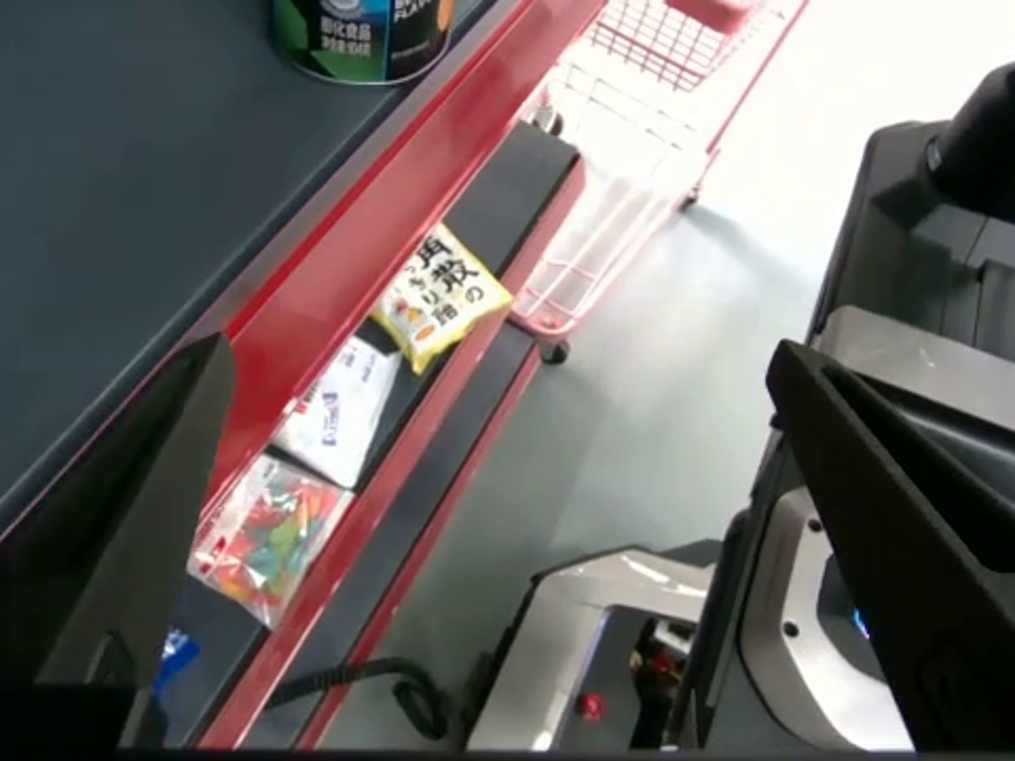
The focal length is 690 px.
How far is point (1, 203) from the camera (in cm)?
20.6
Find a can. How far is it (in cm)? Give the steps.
Location: (358, 41)
Endpoints: (278, 42), (447, 42)
Size in the image = 447 - 278 = 169 px
Real size ≈ 6.0 cm
Depth = focal length × real size / size in the image = 690 × 6.0 / 169 = 24.5 cm
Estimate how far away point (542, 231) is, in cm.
82.9
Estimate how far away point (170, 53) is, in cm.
24.5
